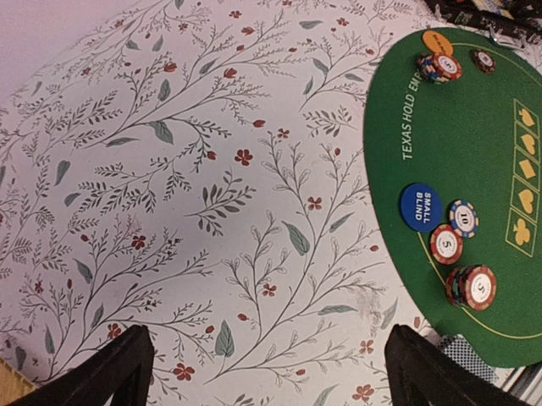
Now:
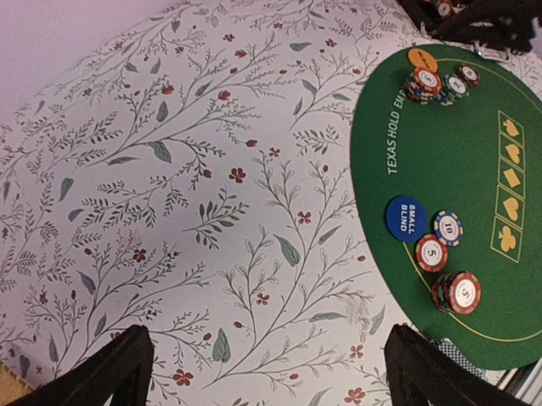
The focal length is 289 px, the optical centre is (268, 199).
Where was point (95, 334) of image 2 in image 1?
[92, 325]
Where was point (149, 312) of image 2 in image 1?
[148, 303]
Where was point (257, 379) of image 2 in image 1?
[262, 374]
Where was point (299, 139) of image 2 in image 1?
[309, 120]
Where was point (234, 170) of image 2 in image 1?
[240, 152]
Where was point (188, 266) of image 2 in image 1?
[190, 253]
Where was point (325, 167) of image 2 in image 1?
[337, 150]
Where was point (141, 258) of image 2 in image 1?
[139, 245]
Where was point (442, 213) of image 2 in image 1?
[458, 203]
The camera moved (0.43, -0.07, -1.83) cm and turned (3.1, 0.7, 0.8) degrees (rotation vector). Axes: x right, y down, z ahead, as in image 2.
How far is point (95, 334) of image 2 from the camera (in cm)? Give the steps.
Match in image 1: (92, 325)
Lens distortion: too large to triangulate
Depth ≈ 23.5 cm
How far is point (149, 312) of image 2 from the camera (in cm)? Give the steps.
Match in image 1: (148, 303)
Lens distortion: too large to triangulate
Depth ≈ 24.5 cm
